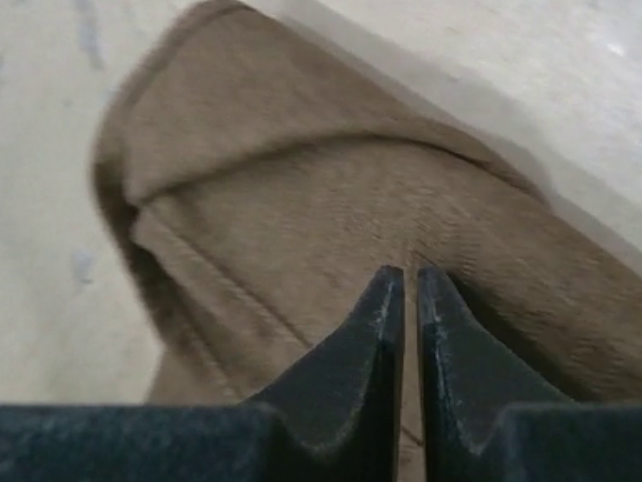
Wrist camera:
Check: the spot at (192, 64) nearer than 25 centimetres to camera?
Yes.
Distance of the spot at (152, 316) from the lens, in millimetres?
223 millimetres or so.
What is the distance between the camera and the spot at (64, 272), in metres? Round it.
0.31 metres from the camera.
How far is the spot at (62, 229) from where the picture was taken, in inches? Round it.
Roughly 12 inches from the viewpoint.
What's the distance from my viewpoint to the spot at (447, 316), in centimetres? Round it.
Roughly 11 centimetres.
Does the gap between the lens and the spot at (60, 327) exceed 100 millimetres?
Yes.
